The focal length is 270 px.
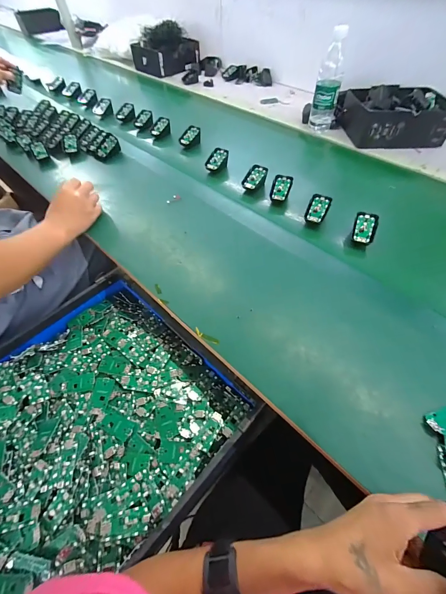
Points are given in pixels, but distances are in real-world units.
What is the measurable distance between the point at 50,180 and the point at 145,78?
830 millimetres

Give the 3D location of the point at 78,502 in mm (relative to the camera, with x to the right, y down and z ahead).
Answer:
(-213, 305, 393)

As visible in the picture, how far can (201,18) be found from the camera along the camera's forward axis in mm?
1143

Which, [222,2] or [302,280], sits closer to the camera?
[302,280]

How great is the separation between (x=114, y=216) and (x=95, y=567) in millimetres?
620

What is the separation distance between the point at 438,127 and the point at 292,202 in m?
0.43

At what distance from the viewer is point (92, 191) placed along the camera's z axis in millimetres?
611

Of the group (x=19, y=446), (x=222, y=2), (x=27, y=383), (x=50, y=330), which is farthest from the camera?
(x=222, y=2)

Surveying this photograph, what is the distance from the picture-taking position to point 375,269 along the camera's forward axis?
2.971 feet

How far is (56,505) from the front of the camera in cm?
39.1

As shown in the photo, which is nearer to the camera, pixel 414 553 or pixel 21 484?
pixel 414 553

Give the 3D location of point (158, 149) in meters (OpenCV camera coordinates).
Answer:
(-0.205, -0.469, 0.841)

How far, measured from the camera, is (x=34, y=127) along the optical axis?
84.7 cm

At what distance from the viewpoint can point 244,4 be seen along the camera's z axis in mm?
1049

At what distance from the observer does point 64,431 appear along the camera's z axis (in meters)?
0.45

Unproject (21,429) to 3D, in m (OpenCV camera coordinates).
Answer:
(-0.351, 0.230, 0.461)

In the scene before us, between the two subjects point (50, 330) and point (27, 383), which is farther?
point (50, 330)

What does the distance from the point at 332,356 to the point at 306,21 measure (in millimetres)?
1235

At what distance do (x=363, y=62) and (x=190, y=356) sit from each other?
1228 mm

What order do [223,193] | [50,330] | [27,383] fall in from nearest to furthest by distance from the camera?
[27,383], [50,330], [223,193]

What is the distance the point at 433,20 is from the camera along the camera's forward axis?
0.76m

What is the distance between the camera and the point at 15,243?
1.538ft

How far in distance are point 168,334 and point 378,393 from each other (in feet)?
1.27
